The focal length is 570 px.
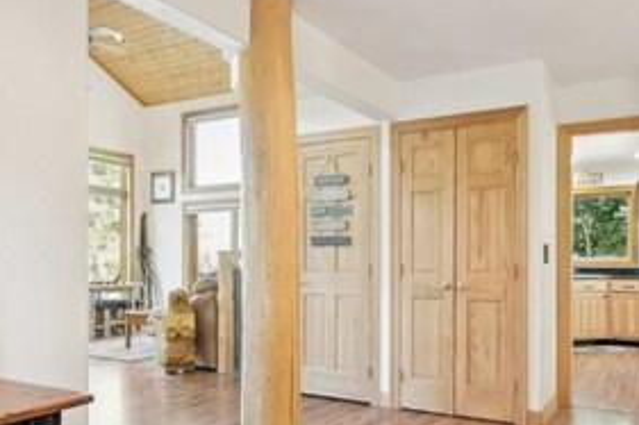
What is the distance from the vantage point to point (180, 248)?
8.22 meters

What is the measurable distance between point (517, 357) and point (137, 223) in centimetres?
640

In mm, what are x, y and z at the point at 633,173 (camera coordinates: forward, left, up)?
(7862, -4309, 490)

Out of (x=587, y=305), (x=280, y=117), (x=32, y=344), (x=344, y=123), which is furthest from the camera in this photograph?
(x=587, y=305)

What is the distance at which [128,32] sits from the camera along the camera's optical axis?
7.24 metres

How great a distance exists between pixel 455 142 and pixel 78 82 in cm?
279

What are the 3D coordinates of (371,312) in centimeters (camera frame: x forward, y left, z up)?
(434, -40, -79)

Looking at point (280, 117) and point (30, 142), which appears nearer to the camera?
point (30, 142)

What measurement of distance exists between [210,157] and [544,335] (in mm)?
5471

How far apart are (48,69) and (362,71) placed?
2.37 meters

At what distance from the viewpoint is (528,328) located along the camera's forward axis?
3.74m

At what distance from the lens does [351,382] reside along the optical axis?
4379 mm

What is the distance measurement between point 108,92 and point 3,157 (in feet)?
23.1

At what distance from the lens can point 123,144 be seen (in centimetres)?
853

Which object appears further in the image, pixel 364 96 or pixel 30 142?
pixel 364 96

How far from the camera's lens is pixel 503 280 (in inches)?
152

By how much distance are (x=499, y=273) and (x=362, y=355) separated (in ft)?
4.00

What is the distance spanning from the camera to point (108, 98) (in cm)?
834

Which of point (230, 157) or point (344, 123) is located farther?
point (230, 157)

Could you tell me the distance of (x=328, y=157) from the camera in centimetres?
464

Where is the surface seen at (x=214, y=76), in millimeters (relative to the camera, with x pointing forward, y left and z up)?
(7766, 1385, 1764)

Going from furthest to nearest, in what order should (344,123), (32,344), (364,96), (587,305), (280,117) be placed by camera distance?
(587,305) → (344,123) → (364,96) → (280,117) → (32,344)

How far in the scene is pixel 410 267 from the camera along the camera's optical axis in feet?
13.9
